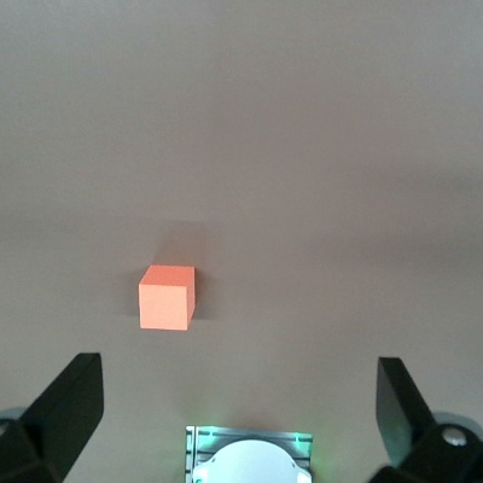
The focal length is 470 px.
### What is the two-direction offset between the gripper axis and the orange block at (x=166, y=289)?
122 mm to the left / 106 mm down.

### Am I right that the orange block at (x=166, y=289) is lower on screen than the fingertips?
No.

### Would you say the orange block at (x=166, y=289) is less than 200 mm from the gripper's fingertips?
No.

